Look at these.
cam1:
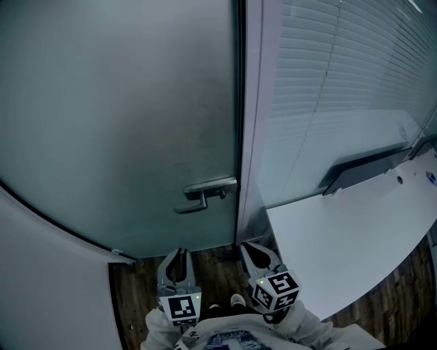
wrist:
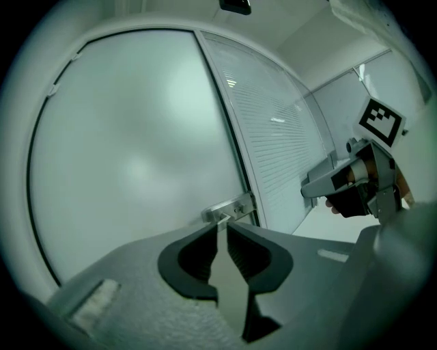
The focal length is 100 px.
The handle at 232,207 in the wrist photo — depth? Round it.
31 cm.
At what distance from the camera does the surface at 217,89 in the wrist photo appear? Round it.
38 cm.
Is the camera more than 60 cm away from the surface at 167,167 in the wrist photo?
Nope.
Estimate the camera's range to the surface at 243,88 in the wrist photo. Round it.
45 cm.
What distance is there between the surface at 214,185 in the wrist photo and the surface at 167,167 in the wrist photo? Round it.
15 cm.
